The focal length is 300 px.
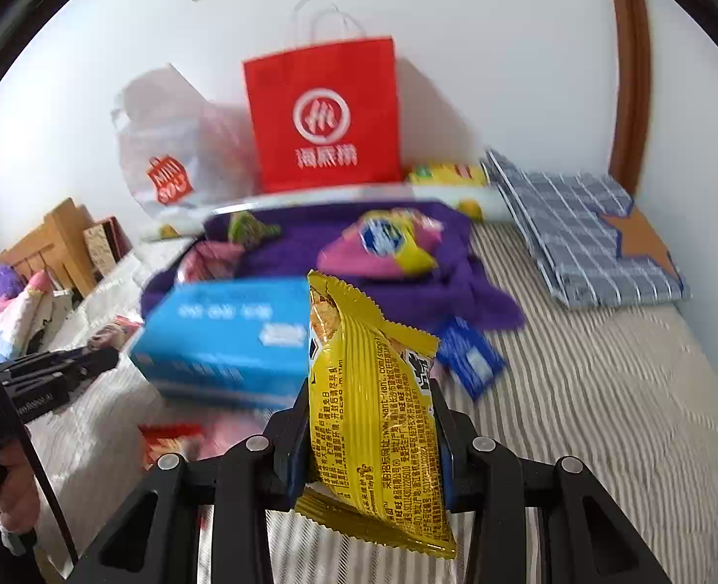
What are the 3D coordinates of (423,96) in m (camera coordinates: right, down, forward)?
(0.108, -0.346, 0.443)

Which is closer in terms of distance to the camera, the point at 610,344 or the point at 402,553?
the point at 402,553

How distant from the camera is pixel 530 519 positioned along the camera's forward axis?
0.12 metres

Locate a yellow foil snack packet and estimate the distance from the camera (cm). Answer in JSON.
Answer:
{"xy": [380, 418], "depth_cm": 8.3}

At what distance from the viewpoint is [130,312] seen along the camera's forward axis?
1.036 feet

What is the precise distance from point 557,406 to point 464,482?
16.5 centimetres

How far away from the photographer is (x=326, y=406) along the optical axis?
0.08 meters

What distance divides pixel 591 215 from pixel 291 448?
18.99 inches

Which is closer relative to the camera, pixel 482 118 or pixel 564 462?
pixel 564 462

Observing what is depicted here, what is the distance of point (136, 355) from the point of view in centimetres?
17.5

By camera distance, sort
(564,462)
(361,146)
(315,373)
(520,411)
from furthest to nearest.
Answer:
(361,146) → (520,411) → (315,373) → (564,462)

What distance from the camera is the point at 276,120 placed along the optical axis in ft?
1.32

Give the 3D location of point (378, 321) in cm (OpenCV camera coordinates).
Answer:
(0.7, 1.0, 10.7)

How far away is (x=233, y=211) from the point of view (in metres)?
0.43

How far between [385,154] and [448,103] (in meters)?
0.18

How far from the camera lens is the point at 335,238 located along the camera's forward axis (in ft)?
1.26

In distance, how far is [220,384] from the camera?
0.18 m

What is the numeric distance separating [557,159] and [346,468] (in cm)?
63.7
